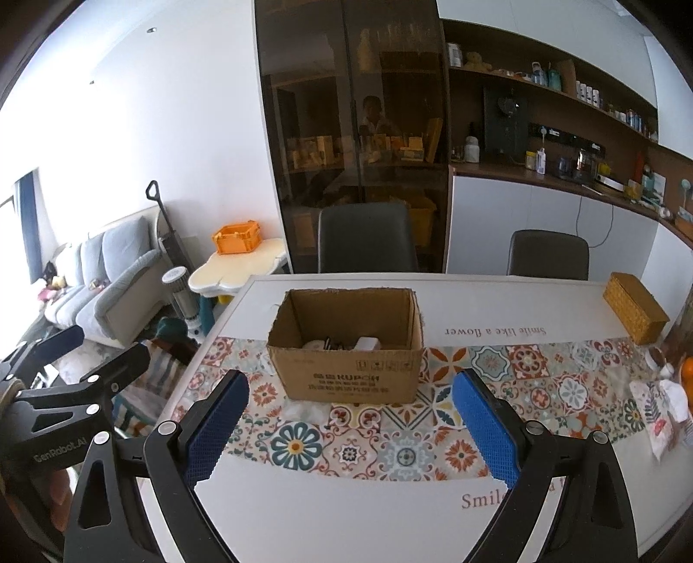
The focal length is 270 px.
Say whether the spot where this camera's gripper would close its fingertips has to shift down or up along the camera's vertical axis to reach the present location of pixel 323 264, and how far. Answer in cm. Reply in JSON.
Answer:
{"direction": "up", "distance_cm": 17.4}

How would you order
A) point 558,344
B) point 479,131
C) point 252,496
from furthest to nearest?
point 479,131 → point 558,344 → point 252,496

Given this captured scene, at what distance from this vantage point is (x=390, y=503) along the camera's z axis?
303mm

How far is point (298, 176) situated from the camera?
4.107ft

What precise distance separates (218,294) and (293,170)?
2.544 ft

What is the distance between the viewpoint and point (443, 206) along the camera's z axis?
1.206m

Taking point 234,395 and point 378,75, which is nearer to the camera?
point 234,395

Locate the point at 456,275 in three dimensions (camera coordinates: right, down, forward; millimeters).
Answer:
(320, -68, 765)

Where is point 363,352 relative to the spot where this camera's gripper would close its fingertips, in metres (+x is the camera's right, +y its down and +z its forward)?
(0.017, 0.038, 0.235)

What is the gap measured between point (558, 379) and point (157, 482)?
2.074 feet

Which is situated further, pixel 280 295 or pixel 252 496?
pixel 280 295

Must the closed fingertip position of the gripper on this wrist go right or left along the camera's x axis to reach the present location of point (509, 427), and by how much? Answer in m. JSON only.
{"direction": "right", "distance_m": 0.052}

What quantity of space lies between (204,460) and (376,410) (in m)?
0.409

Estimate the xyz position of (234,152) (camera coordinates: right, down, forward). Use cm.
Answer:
(-75.6, -94.6, 143.3)

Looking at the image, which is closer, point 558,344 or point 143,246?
point 558,344

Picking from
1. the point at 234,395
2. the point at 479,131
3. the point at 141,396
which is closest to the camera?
the point at 234,395

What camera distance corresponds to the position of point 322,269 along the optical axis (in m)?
1.099

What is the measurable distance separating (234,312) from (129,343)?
1515 mm

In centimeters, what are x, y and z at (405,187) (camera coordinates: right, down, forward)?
(29.3, -59.1, 132.0)

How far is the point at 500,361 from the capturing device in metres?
0.490

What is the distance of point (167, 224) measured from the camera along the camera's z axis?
1.652m

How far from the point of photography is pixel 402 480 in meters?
0.332

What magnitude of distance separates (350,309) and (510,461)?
44.8cm

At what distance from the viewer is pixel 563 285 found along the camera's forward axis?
67.6 cm

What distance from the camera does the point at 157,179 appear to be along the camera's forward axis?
156.0cm

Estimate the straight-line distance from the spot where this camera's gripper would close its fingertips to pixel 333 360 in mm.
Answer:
258

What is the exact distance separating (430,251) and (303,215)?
2.363ft
